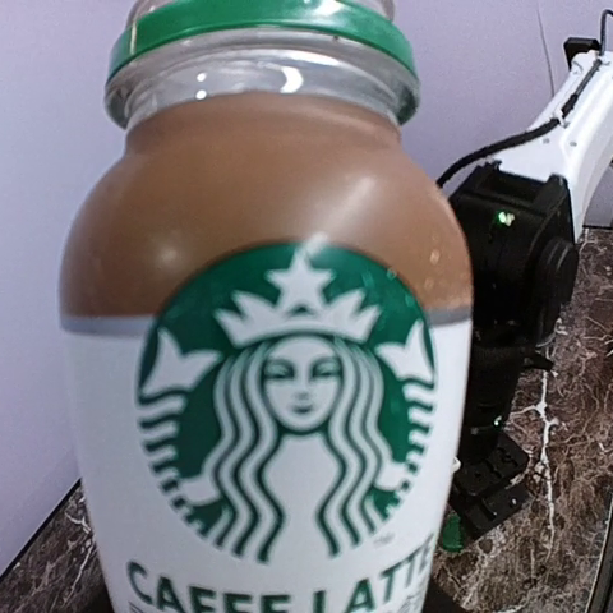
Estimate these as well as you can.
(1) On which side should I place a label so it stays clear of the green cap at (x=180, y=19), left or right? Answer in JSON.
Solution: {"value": "right"}
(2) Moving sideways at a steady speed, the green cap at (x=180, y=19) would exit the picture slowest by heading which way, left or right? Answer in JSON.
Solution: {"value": "right"}
